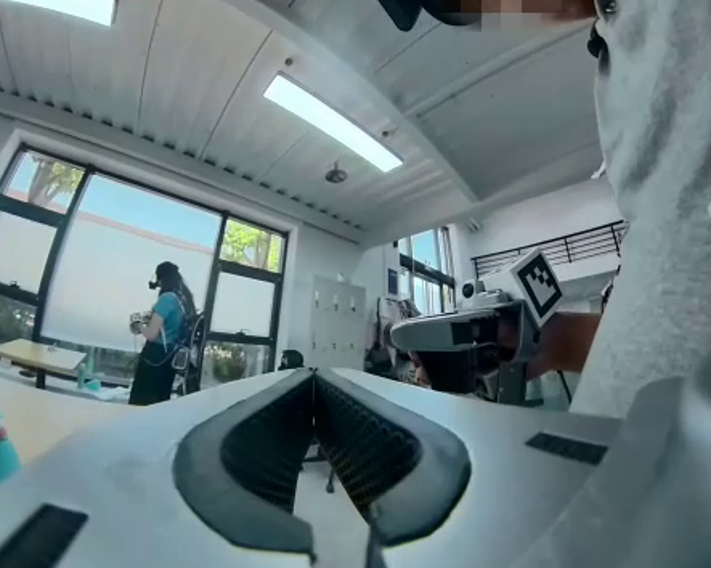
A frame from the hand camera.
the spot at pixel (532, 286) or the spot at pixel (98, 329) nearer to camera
The spot at pixel (532, 286).
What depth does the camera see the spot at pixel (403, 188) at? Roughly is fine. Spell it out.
Two hundred eighty-one centimetres.
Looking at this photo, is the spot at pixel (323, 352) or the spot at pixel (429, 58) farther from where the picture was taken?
The spot at pixel (323, 352).
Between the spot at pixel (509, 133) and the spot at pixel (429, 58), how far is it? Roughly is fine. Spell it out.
One hundred thirteen centimetres.
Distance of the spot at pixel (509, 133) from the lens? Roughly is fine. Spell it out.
One hundred eighty-seven centimetres.
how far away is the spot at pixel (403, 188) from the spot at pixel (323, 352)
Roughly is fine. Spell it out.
Two hundred fourteen centimetres.
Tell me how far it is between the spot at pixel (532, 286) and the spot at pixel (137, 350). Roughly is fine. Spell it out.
Three hundred four centimetres.
